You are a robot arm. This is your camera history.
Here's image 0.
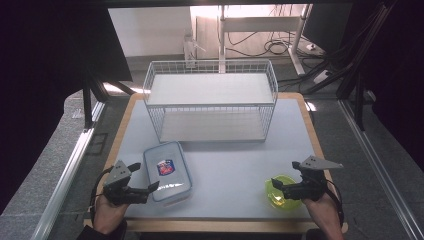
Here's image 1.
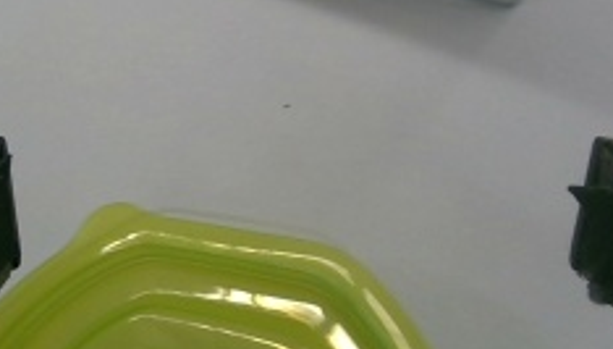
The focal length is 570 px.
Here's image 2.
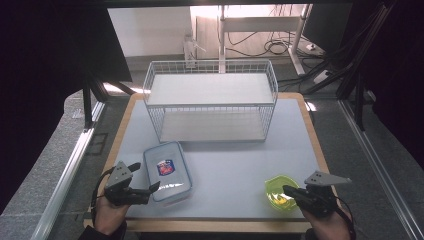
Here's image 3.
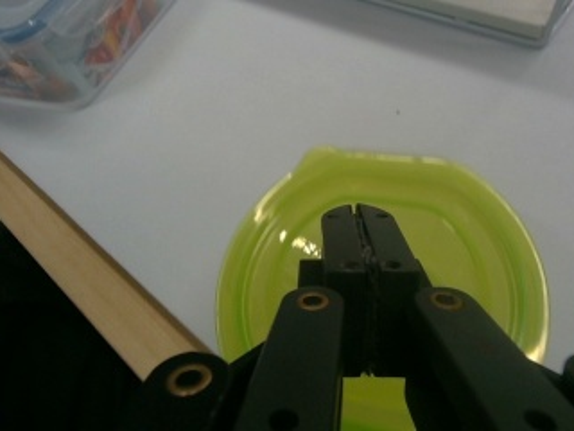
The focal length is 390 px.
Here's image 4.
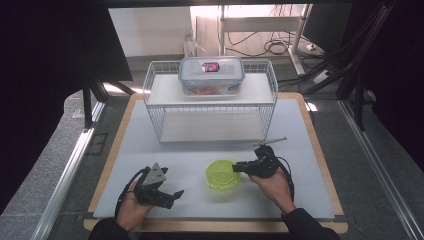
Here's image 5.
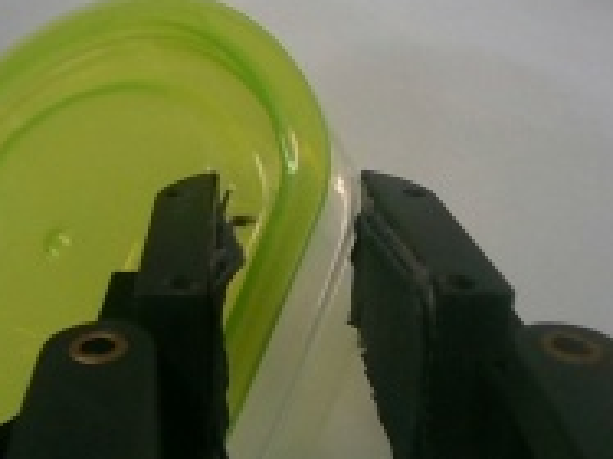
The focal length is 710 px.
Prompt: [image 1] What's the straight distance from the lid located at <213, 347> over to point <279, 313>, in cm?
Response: 2.2

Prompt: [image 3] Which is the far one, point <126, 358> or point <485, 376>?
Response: point <126, 358>

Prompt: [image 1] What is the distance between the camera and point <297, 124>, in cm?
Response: 22.2

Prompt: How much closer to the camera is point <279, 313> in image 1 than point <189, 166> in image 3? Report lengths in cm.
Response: 7.9

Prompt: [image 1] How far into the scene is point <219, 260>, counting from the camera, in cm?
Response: 18.8

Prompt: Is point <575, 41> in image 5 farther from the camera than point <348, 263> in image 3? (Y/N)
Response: Y.

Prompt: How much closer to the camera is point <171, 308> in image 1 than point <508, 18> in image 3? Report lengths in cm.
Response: 6.8

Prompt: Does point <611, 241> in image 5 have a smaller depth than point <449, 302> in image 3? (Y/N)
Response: N.

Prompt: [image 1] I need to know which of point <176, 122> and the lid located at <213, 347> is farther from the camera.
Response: point <176, 122>

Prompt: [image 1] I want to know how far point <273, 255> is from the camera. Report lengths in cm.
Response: 19.0

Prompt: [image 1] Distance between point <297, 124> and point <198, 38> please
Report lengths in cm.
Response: 6.9

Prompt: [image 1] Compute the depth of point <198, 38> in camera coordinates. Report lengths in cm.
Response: 25.2

